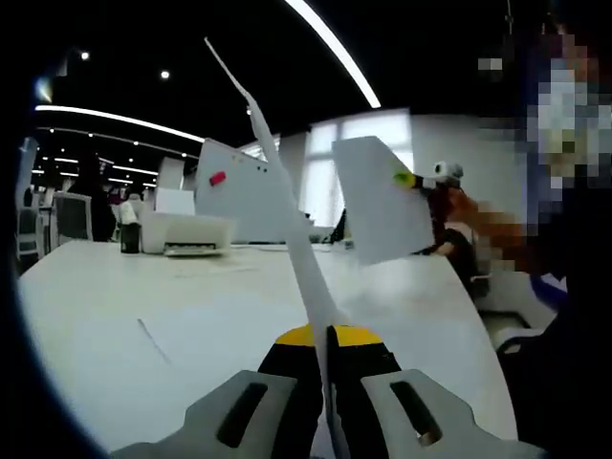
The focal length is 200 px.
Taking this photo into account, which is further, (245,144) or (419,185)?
(245,144)

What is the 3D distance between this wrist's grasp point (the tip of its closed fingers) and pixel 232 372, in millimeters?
108

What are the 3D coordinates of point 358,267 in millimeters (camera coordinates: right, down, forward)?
(135, 142, 767)

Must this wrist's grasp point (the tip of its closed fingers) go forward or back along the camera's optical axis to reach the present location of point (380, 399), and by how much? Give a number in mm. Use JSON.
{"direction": "back", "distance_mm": 80}

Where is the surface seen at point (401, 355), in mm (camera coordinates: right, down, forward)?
(87, 139, 182)

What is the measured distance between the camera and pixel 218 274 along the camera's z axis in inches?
17.60

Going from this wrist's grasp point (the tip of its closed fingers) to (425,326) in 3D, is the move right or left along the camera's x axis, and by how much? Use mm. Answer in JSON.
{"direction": "right", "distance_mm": 155}

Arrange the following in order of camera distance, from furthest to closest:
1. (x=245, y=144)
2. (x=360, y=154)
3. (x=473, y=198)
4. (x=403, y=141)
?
1. (x=245, y=144)
2. (x=403, y=141)
3. (x=473, y=198)
4. (x=360, y=154)

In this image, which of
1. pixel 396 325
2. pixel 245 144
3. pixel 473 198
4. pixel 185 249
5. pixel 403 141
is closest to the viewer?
pixel 396 325

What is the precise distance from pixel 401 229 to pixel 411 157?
7.564 feet

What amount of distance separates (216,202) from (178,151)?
4.72 m

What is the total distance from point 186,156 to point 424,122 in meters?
5.85

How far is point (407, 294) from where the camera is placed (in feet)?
1.40

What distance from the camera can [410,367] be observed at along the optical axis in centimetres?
15.6

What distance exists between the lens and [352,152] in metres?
0.41

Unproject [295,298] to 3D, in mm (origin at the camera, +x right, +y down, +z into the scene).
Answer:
(-53, 128, 361)

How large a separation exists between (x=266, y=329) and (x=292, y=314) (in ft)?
0.21

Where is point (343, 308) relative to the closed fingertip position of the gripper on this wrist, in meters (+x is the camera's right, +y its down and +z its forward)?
(0.038, 0.085, 0.208)

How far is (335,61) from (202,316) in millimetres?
2904

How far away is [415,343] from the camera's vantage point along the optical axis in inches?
8.04

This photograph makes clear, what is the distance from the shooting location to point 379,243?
1.453 ft

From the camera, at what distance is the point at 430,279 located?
568 mm

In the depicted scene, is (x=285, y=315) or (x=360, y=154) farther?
(x=360, y=154)

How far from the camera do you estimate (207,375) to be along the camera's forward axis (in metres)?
0.12

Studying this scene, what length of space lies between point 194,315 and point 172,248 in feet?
1.79

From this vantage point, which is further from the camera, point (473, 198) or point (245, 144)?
point (245, 144)

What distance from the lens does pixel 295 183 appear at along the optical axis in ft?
10.54
